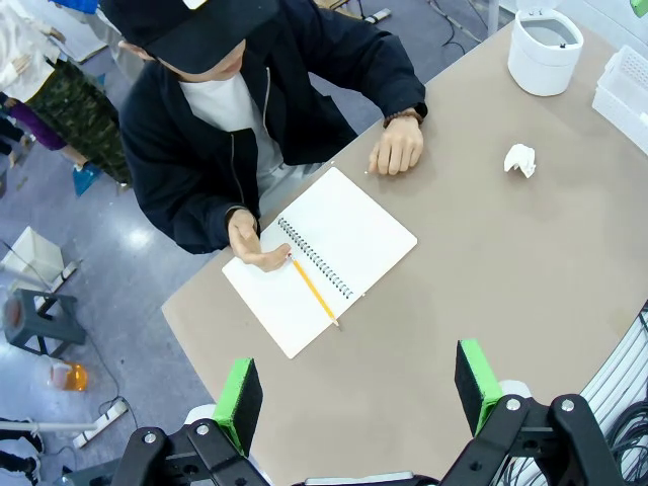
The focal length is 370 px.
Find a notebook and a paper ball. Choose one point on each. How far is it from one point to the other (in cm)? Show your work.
Notebook: at (324, 258), depth ≈ 60.6 cm
Paper ball: at (521, 158), depth ≈ 55.4 cm
Difference across the image ≈ 38.0 cm
Depth difference = 60.6 - 55.4 = 5.2 cm
Total distance = √(difference across the image² + depth difference²) = √(38.0² + 5.2²) = 38.4 cm
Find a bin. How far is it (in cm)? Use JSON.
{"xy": [546, 52], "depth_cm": 50.1}
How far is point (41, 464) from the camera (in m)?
1.538
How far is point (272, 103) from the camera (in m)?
0.652
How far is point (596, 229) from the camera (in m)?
0.509
